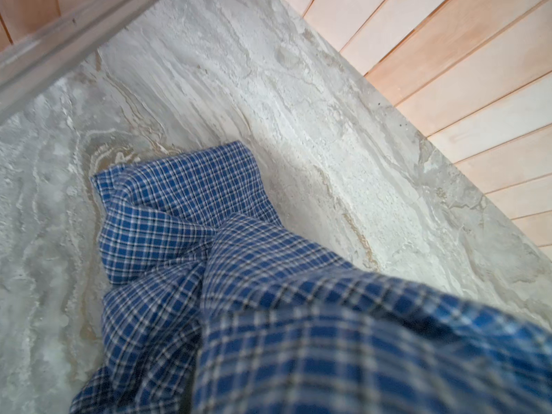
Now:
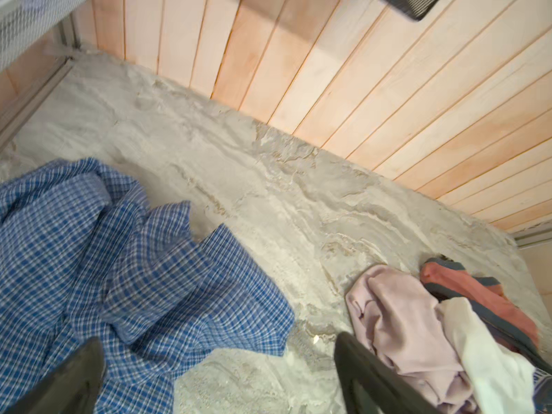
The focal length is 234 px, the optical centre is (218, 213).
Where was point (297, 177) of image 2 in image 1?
[463, 236]
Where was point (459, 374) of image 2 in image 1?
out of view
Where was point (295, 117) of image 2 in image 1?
[473, 145]
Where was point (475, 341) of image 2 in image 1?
out of view
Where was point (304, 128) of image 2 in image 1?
[474, 164]
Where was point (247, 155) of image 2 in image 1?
[408, 182]
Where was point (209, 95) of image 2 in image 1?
[363, 73]
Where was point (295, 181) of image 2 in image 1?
[462, 242]
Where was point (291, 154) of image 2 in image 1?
[457, 197]
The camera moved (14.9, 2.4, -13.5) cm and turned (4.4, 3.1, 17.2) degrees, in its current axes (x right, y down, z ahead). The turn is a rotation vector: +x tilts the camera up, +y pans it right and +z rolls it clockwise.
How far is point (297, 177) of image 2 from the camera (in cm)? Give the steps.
Same point in image 1: (463, 236)
Lens distortion: small
Corrected for the turn = (463, 236) rotated by (-4.4, -3.1, -17.2) degrees = (436, 184)
Disparity in x = 436 - 297 = 139 px
Pixels from centre = 436 - 218 = 218 px
Depth = (focal length * move right - pixels from centre * move ahead) / disparity = (234 * 14.9 - 218 * (-13.5)) / 139 = (3486.6 - (-2943)) / 139 = 6429.6 / 139 = 46.3 cm
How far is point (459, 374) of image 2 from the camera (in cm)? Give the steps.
Same point in image 1: out of view, so can't triangulate
Estimated depth: about 30.3 cm
